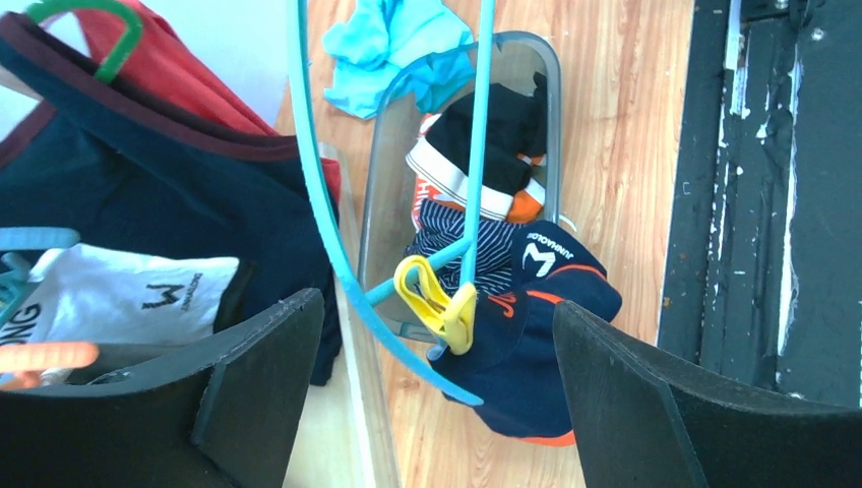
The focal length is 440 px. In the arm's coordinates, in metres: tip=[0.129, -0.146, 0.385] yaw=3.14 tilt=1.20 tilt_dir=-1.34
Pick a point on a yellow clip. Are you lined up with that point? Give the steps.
Yellow clip: at (447, 314)
Spot straight below the gripper: (625, 347)
Error right in the picture ≈ -0.013 m
Error up in the picture ≈ 0.000 m
Picture right, in the arm's axes = (cos(yaw), sin(yaw)) = (cos(3.14), sin(3.14)) = (-1.000, 0.002)
Picture up, in the arm's axes = (-sin(yaw), cos(yaw)) = (-0.002, -1.000)
Move = error right × picture right + error up × picture up = -0.013 × (-1.000, 0.002) + 0.000 × (-0.002, -1.000) = (0.013, 0.000) m
New position = tip + move = (0.129, -0.146) + (0.013, 0.000) = (0.142, -0.146) m
Length of the move = √(0.013² + 0.000²) = 0.013 m
Lined up (within 0.02 m)? 0.013 < 0.02, so yes
